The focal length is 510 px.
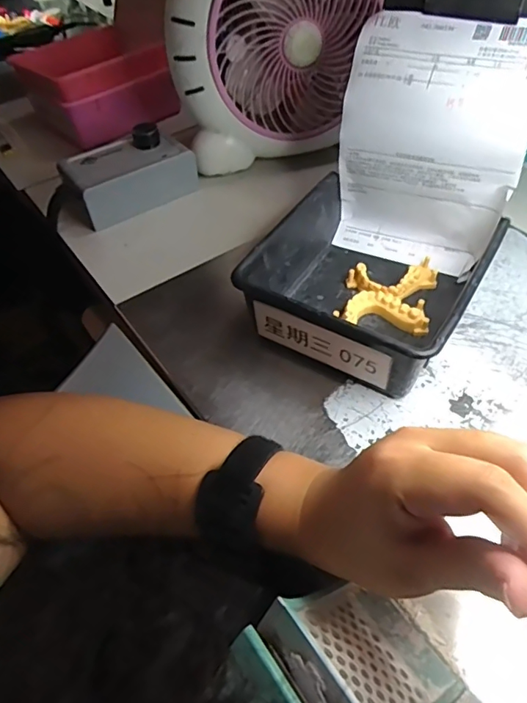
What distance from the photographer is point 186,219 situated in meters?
0.566

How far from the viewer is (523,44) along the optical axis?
0.365 m

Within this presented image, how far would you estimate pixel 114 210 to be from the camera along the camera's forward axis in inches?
21.72

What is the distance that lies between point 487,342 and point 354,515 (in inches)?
9.75

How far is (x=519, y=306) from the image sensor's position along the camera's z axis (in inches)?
17.40

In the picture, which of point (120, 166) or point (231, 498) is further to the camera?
point (120, 166)

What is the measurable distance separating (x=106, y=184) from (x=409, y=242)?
32.0 centimetres

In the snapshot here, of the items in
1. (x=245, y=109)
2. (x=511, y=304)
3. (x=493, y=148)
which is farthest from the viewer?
(x=245, y=109)

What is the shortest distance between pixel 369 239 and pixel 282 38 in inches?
8.78

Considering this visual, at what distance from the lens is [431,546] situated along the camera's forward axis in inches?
8.66

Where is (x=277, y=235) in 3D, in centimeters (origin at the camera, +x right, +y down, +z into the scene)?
(1.1, -9.6, 41.9)

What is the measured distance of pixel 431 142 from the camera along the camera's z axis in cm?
40.7

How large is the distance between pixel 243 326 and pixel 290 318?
0.062m

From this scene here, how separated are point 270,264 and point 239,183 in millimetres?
219

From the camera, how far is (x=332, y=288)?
464 mm

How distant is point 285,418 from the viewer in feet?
1.239

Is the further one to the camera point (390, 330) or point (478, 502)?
point (390, 330)

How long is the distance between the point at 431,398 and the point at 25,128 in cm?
72.2

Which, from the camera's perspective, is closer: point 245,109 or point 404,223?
point 404,223

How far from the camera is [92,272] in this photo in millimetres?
522

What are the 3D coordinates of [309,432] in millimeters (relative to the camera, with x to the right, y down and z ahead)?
(33, 59, 368)

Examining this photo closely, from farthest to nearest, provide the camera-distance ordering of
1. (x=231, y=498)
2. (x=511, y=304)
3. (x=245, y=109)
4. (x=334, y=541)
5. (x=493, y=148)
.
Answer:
(x=245, y=109) → (x=511, y=304) → (x=493, y=148) → (x=231, y=498) → (x=334, y=541)

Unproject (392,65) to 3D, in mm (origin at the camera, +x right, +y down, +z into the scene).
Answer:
(103, -228, 406)
